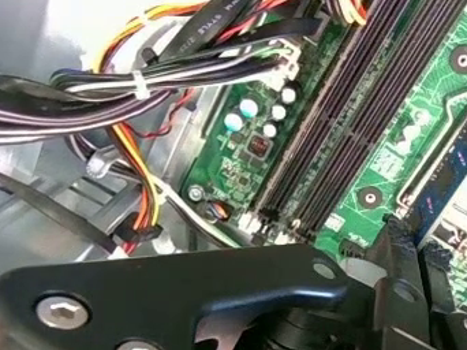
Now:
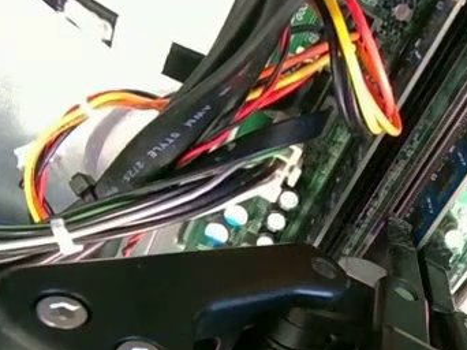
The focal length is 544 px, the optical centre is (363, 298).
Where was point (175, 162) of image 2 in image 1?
[215, 39]
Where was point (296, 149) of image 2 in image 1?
[296, 50]
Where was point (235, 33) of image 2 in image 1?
out of view
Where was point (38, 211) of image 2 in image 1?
hidden
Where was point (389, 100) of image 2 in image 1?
out of view
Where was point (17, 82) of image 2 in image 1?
[85, 4]
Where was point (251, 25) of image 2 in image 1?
out of view
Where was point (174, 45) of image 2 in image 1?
out of view
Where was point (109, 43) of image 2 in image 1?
out of view
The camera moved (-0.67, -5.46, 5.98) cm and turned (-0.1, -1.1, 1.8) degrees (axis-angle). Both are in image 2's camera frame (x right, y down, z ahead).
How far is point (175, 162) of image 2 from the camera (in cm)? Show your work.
Match in image 1: (215, 39)
Lens distortion: small
With the camera's turn undone = (215, 39) rotated by (0.1, 1.1, -1.8) degrees = (218, 44)
Parallax in y = 44 - 162 = -118 px
Pixels from centre = 44 - 298 = -254 px
Depth = (focal length * move down - pixels from centre * move ahead) / parallax = (544 * (-5.46) - (-254) * 5.98) / (-118) = (-2970.24 - (-1518.92)) / (-118) = -1451.32 / (-118) = 12.3 cm
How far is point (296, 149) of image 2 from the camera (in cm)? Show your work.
Match in image 1: (296, 50)
Lens distortion: small
With the camera's turn undone = (296, 50) rotated by (0.1, 1.1, -1.8) degrees = (299, 51)
Parallax in y = 51 - 149 = -98 px
Pixels from centre = 51 - 298 = -247 px
Depth = (focal length * move down - pixels from centre * move ahead) / parallax = (544 * (-5.46) - (-247) * 5.98) / (-98) = (-2970.24 - (-1477.06)) / (-98) = -1493.18 / (-98) = 15.2 cm
